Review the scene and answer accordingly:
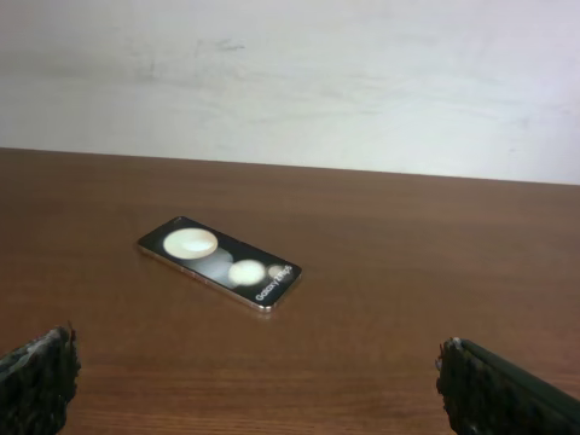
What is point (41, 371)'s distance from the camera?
0.254 ft

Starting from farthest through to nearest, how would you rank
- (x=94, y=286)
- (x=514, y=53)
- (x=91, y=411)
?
1. (x=514, y=53)
2. (x=94, y=286)
3. (x=91, y=411)

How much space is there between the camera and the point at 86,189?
0.504 metres

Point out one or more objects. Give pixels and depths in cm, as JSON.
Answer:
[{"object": "pale wall", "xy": [266, 73], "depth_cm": 55.3}]

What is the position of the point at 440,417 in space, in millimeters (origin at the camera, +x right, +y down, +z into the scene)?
(104, 140, 278)

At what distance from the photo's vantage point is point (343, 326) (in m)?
0.344

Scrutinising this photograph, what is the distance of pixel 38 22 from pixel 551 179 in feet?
2.650

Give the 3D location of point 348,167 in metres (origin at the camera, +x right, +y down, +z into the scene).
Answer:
(0.093, -0.080, 0.637)

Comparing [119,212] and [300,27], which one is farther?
[300,27]

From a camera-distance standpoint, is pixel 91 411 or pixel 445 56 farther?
pixel 445 56

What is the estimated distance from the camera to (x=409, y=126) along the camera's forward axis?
0.607m

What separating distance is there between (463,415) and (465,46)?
1.884ft

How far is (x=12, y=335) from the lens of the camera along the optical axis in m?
0.294

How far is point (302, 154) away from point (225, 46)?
0.194 meters

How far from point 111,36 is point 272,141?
0.265 meters

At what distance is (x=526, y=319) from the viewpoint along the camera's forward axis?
0.375 metres

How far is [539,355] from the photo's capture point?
0.337 meters

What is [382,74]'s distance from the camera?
564 millimetres
